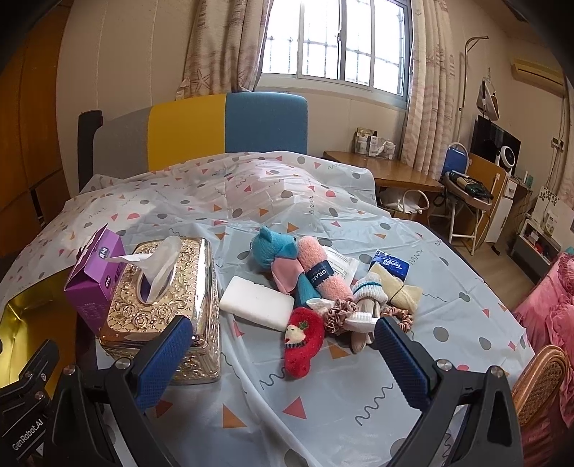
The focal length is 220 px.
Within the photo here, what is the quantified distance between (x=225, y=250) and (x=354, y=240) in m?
0.280

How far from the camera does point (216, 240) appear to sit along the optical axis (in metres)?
0.443

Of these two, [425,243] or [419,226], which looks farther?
[419,226]

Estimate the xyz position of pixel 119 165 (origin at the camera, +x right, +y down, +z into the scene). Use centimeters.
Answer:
(-81.7, -35.3, 82.4)

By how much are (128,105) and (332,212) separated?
129.8 cm

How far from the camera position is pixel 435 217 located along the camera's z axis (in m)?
1.590

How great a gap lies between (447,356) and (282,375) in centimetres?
24.9

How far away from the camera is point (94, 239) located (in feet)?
0.671

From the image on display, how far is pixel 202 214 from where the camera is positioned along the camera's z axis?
0.581 m

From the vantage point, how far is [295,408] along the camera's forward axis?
0.186m

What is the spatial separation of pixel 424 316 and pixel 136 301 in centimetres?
40.8

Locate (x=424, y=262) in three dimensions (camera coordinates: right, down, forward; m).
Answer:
(0.311, 0.059, 0.426)

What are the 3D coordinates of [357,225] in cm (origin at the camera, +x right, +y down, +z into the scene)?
(17.7, -2.2, 54.1)

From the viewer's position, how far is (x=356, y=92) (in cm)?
118.5

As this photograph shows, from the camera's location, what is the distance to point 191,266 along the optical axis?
0.767 ft

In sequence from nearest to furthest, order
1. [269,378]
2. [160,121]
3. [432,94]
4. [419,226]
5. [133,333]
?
[133,333] < [269,378] < [419,226] < [160,121] < [432,94]

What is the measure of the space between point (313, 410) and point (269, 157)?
2.656ft

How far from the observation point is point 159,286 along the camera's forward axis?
18.7 cm

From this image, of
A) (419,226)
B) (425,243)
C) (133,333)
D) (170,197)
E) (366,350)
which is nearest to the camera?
(133,333)

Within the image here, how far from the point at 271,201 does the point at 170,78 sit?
1.061 m

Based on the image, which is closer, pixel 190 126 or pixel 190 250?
pixel 190 250

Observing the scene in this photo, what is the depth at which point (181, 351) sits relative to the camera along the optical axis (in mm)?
86

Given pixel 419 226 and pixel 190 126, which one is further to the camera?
pixel 190 126
